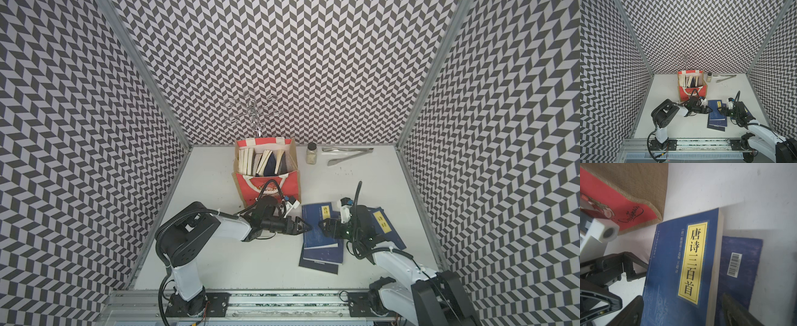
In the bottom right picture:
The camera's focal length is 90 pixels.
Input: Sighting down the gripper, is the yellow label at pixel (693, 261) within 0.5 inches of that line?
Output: No
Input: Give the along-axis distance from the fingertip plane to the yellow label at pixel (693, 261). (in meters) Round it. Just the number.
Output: 0.03
